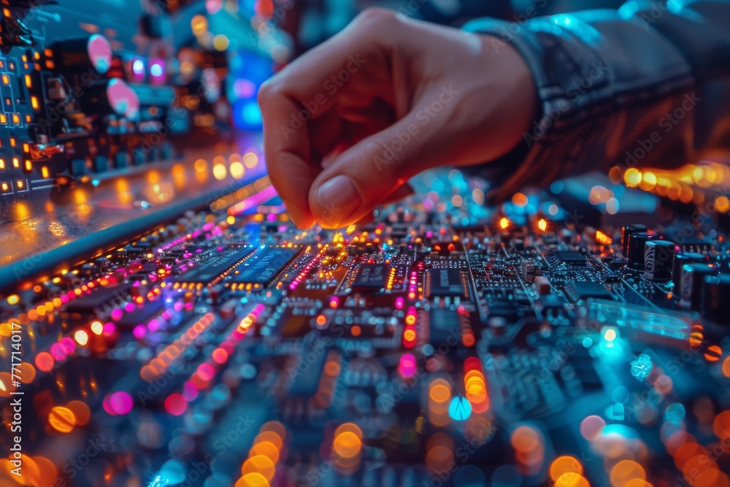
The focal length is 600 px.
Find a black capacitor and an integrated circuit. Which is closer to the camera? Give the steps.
Black capacitor: at (694, 283), depth: about 21.2 cm
Integrated circuit: at (215, 266), depth: about 26.3 cm
Compare the depths: 21.2 < 26.3
Closer to the camera: black capacitor
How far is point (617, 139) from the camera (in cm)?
35.1
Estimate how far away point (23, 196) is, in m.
0.296
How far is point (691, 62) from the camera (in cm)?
34.2
